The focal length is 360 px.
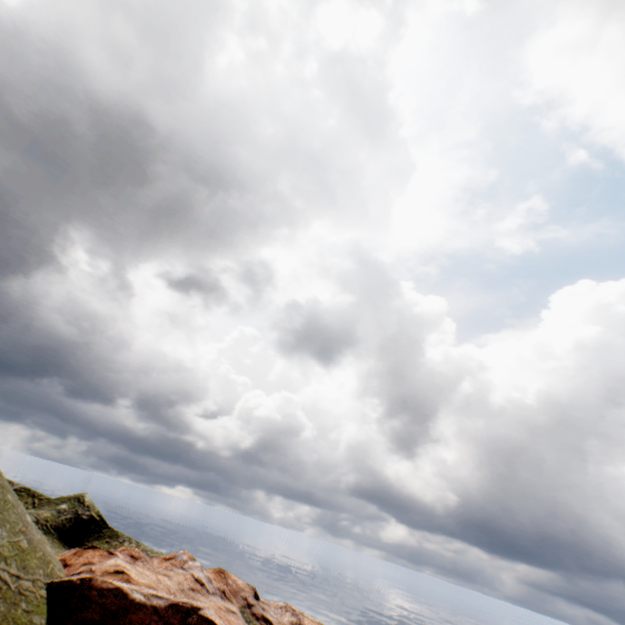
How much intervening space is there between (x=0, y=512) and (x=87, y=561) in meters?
7.39

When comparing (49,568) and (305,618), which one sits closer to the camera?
(49,568)

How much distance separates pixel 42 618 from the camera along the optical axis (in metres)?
20.0

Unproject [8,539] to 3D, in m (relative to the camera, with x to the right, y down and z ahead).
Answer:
(-18.41, 13.56, 21.19)

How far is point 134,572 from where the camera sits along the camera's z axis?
2623 cm

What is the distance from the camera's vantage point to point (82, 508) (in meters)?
40.3

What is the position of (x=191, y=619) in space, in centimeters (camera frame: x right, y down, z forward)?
(-758, 1878, 2249)

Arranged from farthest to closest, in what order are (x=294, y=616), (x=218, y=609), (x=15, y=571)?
(x=294, y=616), (x=218, y=609), (x=15, y=571)

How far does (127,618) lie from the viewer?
2179cm

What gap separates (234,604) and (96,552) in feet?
50.3

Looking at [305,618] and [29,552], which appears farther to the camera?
[305,618]

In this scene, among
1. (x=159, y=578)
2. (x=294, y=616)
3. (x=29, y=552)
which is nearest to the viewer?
(x=29, y=552)

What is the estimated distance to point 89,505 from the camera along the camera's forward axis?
135ft

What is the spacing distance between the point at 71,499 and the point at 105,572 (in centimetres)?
2152

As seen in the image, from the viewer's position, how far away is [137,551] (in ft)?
99.6

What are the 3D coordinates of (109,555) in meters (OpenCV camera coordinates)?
(-15.76, 18.50, 27.50)

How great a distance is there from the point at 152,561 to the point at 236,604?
1075 centimetres

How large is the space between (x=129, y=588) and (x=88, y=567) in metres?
3.89

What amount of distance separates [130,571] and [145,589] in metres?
2.92

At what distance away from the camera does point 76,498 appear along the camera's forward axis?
134ft

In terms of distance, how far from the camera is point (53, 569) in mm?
23179

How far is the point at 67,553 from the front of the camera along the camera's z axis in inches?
1085

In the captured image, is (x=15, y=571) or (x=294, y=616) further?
(x=294, y=616)
